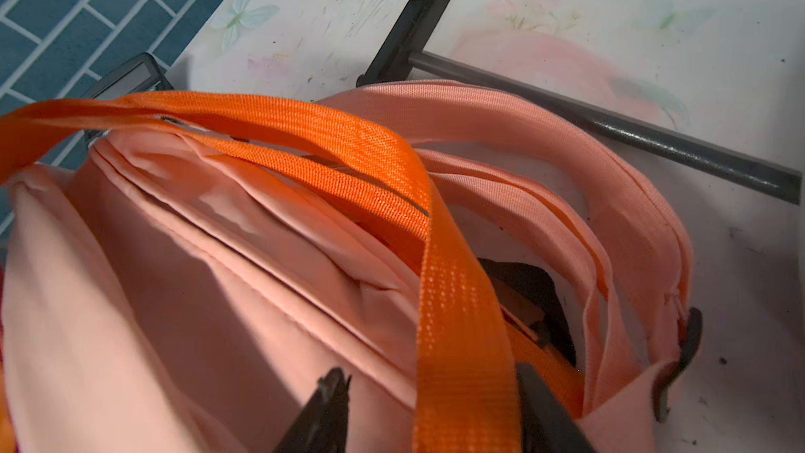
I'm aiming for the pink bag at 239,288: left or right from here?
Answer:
left
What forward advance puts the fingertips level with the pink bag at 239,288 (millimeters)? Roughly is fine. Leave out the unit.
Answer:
38
